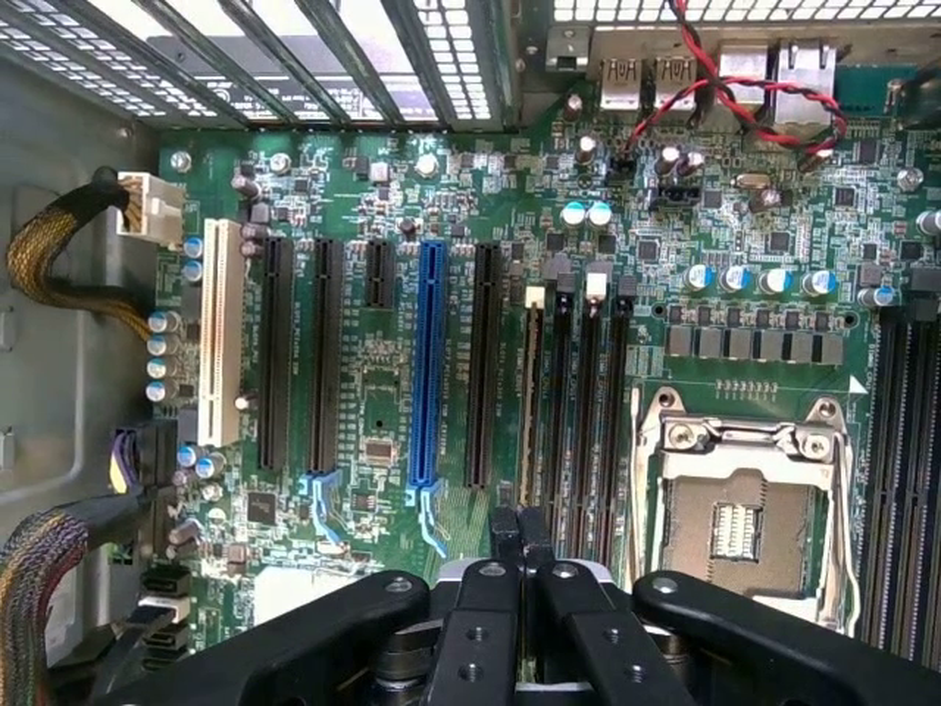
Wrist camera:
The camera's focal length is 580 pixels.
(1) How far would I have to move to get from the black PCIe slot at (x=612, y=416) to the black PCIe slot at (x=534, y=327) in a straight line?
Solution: 4.3 cm
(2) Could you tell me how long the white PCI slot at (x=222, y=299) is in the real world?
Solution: 8.4 cm
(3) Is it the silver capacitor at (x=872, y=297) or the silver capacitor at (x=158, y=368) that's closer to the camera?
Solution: the silver capacitor at (x=872, y=297)
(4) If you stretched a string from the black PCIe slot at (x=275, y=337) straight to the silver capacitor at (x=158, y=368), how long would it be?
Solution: 4.9 cm
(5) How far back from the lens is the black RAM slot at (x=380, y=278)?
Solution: 21.2 cm
